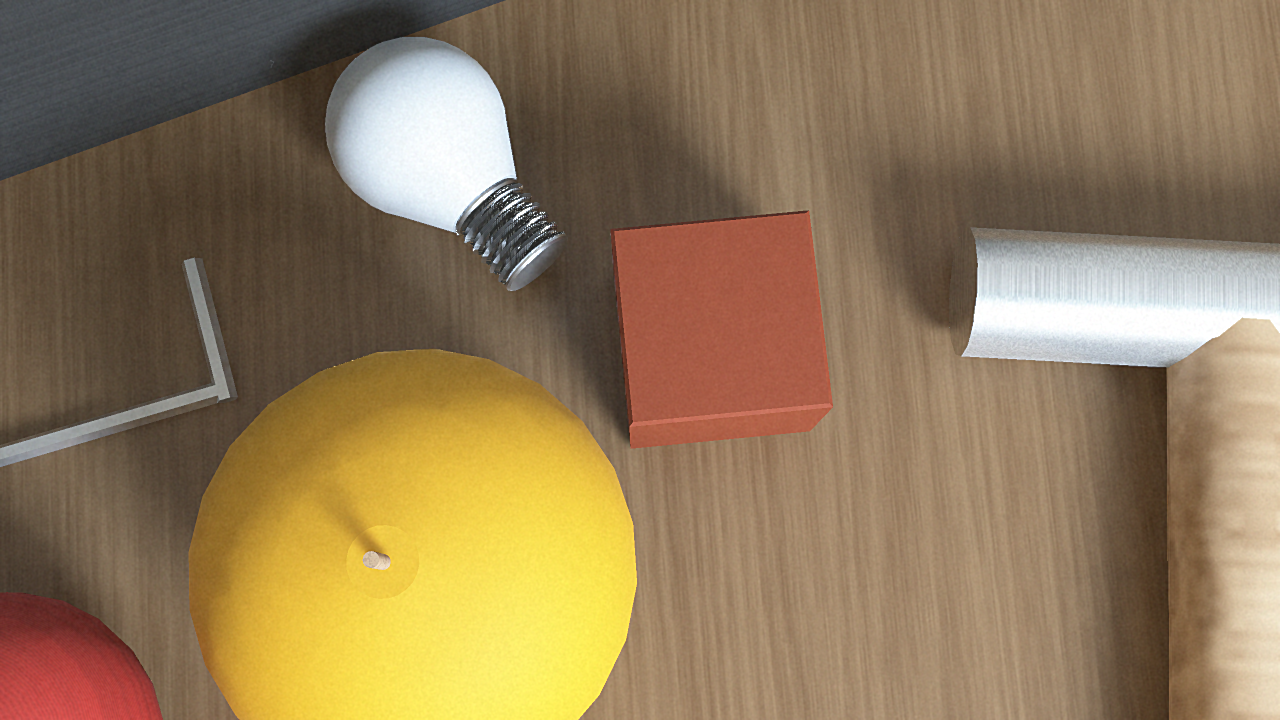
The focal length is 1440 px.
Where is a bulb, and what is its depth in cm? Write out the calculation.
Location: (438, 152)
Endpoints: (416, 220), (496, 90)
Apparent span = √((496 - 416)² + (220 - 90)²) = 153 px
True span ≈ 3.1 cm
Distance from the camera = focal length · true span / apparent span = 1440 · 3.1 / 153 = 29.2 cm
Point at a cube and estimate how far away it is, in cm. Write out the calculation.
Location: (720, 329)
Endpoints: (620, 338), (821, 319)
Apparent span = √((821 - 620)² + (338 - 319)²) = 202 px
True span ≈ 3.8 cm
Distance from the camera = focal length · true span / apparent span = 1440 · 3.8 / 202 = 27.1 cm
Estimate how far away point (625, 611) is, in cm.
25.3
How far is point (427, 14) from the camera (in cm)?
31.4
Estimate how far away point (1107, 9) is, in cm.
32.1
